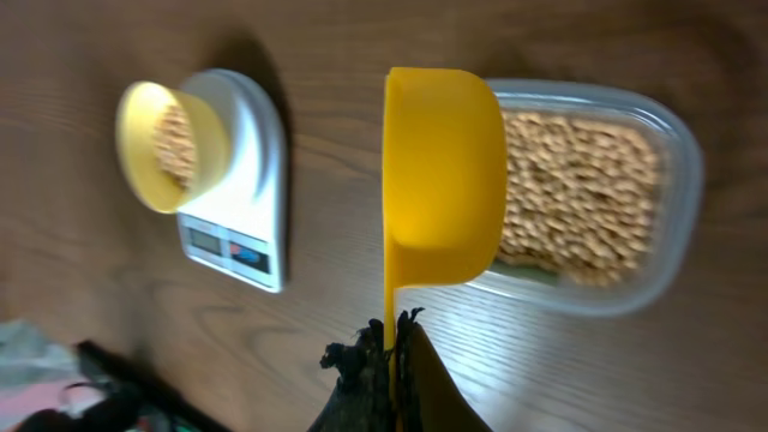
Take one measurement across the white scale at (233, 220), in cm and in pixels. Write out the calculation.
Actual size ≈ 21.8 cm
Edges: (231, 274), (233, 72)
Apparent size = √((233 − 231)² + (274 − 72)²) = 202 px
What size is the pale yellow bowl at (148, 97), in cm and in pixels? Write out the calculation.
Actual size ≈ 12.1 cm
Edges: (131, 86), (202, 193)
Apparent size = √((202 − 131)² + (193 − 86)²) = 128 px
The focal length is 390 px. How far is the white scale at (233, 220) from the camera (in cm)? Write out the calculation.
Distance = focal length × actual size ÷ apparent size = 390 × 21.8 ÷ 202 = 42.1 cm
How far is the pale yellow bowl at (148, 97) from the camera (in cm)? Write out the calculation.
Distance = focal length × actual size ÷ apparent size = 390 × 12.1 ÷ 128 = 36.9 cm
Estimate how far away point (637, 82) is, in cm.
23.5
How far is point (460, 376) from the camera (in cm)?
33.8
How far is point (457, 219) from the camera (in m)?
0.089
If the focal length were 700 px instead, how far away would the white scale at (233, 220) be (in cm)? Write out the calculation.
Distance = focal length × actual size ÷ apparent size = 700 × 21.8 ÷ 202 = 75.5 cm
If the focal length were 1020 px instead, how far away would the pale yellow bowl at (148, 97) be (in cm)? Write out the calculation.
Distance = focal length × actual size ÷ apparent size = 1020 × 12.1 ÷ 128 = 96.4 cm
